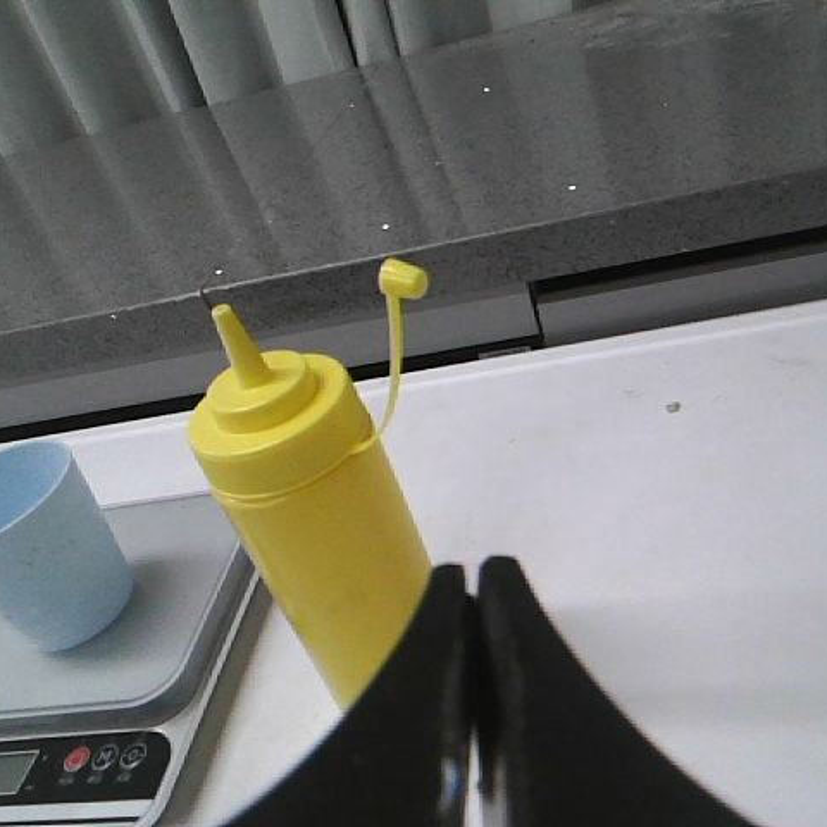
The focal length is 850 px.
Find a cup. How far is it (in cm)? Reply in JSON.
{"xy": [21, 538], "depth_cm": 37.3}
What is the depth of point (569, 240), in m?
0.54
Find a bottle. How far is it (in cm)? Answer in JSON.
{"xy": [290, 452], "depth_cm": 28.9}
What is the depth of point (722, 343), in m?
0.55
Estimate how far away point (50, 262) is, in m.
0.74
